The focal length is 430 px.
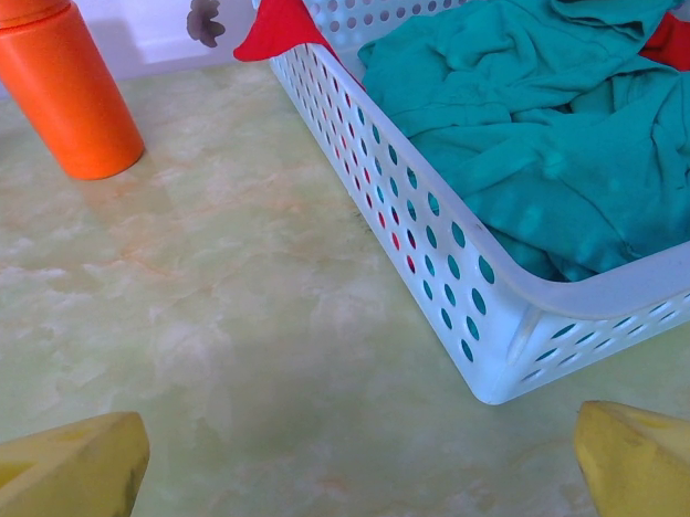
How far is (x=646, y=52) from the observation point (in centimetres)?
24.0

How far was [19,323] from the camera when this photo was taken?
0.658ft

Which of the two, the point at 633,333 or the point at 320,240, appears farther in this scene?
the point at 320,240

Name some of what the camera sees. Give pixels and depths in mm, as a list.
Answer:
- orange cylinder [65, 88]: 229 mm
- crumpled teal t-shirt [547, 138]: 189 mm
- light blue lattice basket [459, 248]: 126 mm

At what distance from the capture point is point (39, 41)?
0.692 feet

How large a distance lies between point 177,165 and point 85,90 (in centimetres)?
6.3

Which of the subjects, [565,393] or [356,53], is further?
[356,53]

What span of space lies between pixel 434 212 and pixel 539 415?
8.8 cm

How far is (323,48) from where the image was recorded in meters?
0.185

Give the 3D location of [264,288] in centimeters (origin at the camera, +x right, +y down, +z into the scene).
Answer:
(-3.8, 1.4, 20.5)

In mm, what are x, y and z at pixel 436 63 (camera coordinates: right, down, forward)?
(56, -120, 264)

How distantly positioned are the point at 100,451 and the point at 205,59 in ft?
1.310

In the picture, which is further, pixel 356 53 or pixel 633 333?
pixel 356 53

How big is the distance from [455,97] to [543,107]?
0.048 m

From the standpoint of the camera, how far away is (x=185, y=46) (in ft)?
1.281

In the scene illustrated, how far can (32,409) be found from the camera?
17.2 centimetres

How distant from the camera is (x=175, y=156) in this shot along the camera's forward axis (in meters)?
0.283

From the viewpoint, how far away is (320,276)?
20.8 centimetres
